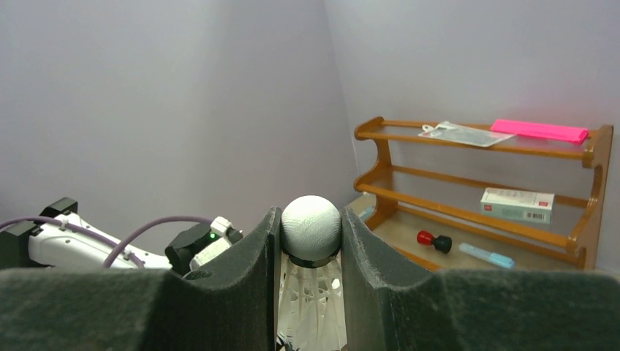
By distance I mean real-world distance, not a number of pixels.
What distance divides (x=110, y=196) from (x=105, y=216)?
1.93 inches

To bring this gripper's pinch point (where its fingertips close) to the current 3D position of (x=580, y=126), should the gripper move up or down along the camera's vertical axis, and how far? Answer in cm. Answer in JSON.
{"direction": "up", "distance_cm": 10.9}

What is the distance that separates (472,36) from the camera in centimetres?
62.8

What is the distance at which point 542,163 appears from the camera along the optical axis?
0.611m

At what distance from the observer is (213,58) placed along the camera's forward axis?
79.4cm

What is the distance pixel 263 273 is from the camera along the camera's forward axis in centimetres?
8.5

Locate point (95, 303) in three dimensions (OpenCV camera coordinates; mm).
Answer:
(-23, 13, 32)

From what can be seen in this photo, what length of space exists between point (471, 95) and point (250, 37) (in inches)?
22.26

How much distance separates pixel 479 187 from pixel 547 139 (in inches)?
7.85

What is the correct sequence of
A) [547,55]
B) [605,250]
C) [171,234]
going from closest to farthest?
[547,55], [605,250], [171,234]

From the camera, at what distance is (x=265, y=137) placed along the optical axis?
0.917m

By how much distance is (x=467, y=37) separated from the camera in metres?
0.636

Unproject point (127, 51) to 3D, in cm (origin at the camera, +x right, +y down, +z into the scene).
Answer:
(-41.2, -28.3, 68.7)

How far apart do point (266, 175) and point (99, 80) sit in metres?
0.461

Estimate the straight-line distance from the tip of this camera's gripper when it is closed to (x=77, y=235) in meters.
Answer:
0.435

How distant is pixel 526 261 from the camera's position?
67.1 cm

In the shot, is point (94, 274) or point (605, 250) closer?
point (94, 274)

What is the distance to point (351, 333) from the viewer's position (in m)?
0.100

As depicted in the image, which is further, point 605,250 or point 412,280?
point 605,250

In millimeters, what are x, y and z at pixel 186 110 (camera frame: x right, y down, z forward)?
(-320, -175, 780)

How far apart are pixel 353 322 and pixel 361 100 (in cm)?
93.6

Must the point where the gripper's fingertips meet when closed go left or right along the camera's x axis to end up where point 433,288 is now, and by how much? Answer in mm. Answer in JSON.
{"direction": "right", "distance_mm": 16}

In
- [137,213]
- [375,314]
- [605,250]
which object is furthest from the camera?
[137,213]

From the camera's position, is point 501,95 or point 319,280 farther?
point 501,95

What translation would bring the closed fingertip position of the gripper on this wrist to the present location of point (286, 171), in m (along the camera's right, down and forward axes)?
(-0.087, -0.044, 0.831)

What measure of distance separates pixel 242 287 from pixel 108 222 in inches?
32.30

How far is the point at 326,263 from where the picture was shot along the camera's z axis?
13.3 centimetres
